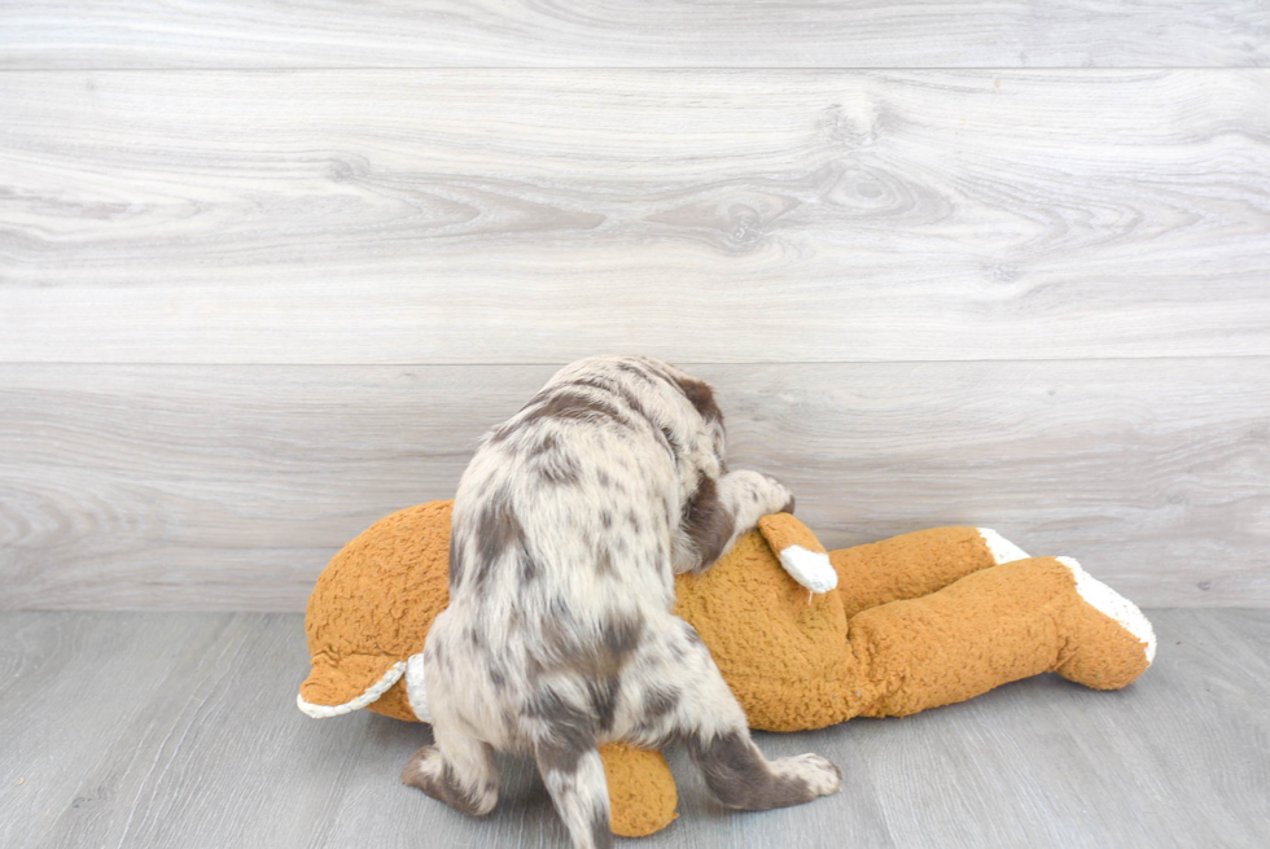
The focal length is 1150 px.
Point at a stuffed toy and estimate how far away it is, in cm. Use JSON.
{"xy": [757, 631], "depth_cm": 83.4}
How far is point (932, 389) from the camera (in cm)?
97.6
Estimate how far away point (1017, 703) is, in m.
0.887
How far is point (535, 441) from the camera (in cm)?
74.1
